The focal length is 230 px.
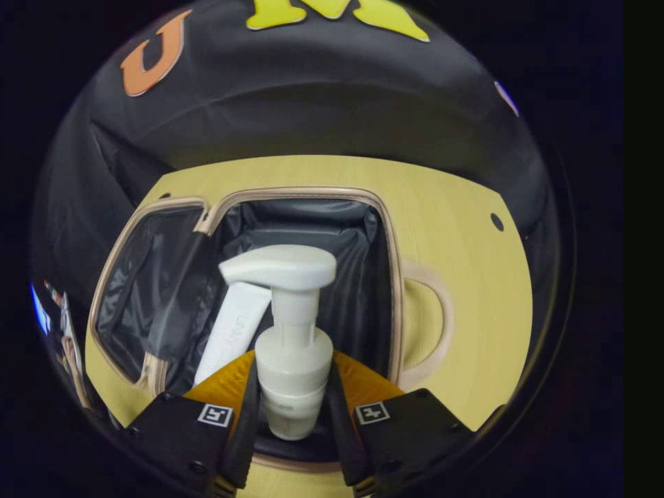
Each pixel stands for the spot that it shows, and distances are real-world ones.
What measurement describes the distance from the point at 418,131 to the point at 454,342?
511 mm

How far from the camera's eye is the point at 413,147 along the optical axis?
19.84 inches

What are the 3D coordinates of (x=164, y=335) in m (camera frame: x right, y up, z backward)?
(-0.181, -0.107, -0.183)

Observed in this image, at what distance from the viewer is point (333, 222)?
1.024 feet

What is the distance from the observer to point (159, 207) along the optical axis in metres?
0.316

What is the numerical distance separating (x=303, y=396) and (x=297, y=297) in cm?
6.0

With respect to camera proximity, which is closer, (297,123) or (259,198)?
(259,198)

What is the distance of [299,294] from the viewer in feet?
0.252

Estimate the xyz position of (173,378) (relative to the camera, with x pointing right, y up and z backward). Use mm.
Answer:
(-178, -171, -174)

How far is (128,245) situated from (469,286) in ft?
1.813

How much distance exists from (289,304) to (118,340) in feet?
1.119

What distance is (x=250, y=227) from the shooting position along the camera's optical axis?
322 millimetres

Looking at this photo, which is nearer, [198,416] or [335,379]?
[198,416]

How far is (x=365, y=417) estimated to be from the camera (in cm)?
6.1

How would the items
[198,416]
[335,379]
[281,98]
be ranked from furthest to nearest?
[281,98], [335,379], [198,416]

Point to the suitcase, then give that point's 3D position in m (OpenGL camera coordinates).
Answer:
[395, 277], at (0.060, -0.028, -0.207)

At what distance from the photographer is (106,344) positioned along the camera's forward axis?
0.582 ft

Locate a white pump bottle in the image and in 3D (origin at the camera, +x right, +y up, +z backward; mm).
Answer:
(294, 346), at (-14, -46, -87)

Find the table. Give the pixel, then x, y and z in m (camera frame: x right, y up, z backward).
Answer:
[470, 228], at (0.245, 0.046, -0.344)

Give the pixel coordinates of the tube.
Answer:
(232,333)

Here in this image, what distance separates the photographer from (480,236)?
0.334m
